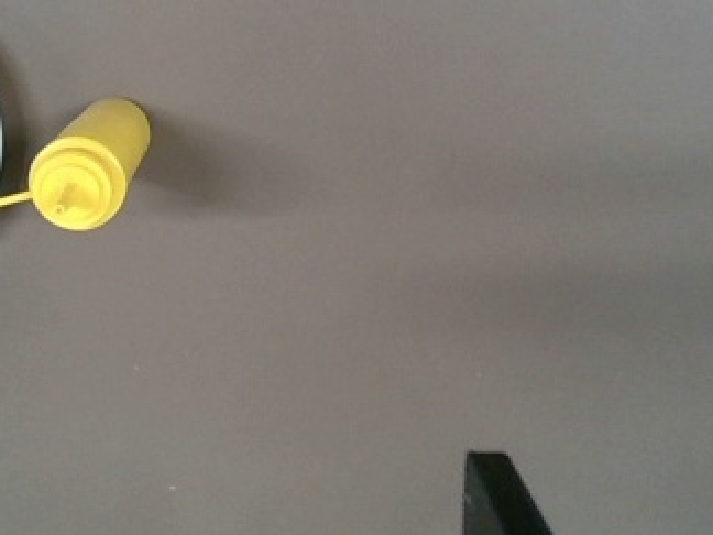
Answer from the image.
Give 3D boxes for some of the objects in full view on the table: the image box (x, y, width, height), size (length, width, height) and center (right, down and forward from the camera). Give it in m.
yellow squeeze bottle: [29, 99, 121, 132], [0.047, 0.045, 0.155], [-0.136, -0.065, 0.462] m

